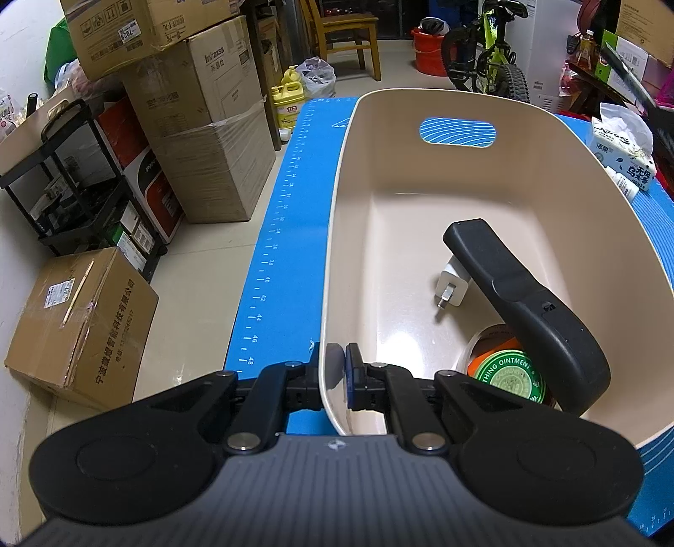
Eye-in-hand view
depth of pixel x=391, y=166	305 millimetres
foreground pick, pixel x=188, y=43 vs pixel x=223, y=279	pixel x=188, y=43
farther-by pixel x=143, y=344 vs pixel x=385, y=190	432 millimetres
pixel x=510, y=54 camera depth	707 millimetres
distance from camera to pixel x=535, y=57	927 millimetres
